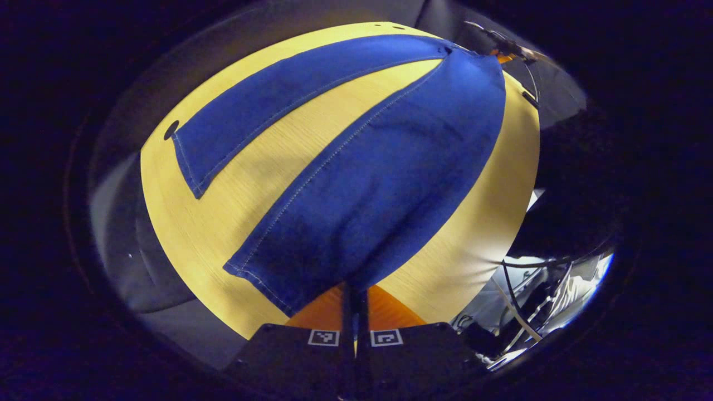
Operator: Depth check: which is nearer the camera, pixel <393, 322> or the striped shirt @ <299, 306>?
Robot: I can't see the striped shirt here.
